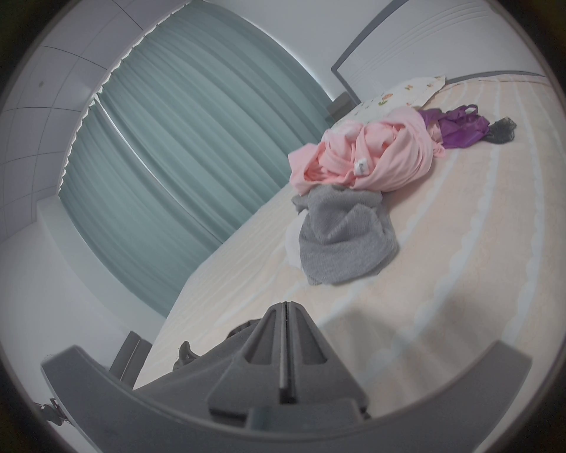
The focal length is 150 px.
Find the distance between the spot at (x=365, y=339) and the camera. Measure in cm. Answer in JSON.
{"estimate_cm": 11.0}
Please tell me the depth of the spot at (x=243, y=269) as seen from the camera. Measure in cm. Answer in JSON.
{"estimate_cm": 44.3}
What is the depth value of the spot at (x=283, y=169)? Measure in cm. Answer in JSON.
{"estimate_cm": 129.3}
Give the 3D distance separating the spot at (x=211, y=272) and the spot at (x=243, y=269). Measure in cm. Answer in JSON.
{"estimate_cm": 37.7}
Which is further off, the spot at (x=174, y=226) or the spot at (x=211, y=272)? Answer in JSON.
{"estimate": "spot at (x=174, y=226)"}
